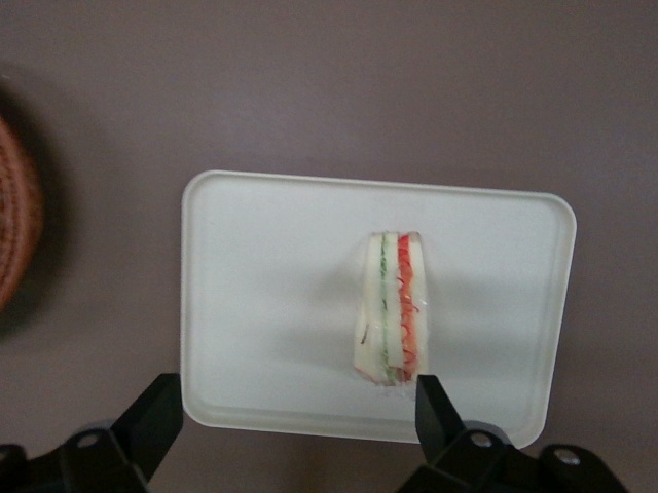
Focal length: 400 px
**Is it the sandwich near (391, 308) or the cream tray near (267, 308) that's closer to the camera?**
The sandwich.

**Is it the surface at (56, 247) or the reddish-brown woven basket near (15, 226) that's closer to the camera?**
The reddish-brown woven basket near (15, 226).

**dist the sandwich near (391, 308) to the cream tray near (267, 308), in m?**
Approximately 0.132 m.

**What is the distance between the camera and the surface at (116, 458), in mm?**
Approximately 97 mm.

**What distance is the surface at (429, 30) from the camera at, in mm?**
Approximately 362 mm.

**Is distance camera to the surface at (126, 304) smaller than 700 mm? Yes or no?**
Yes.

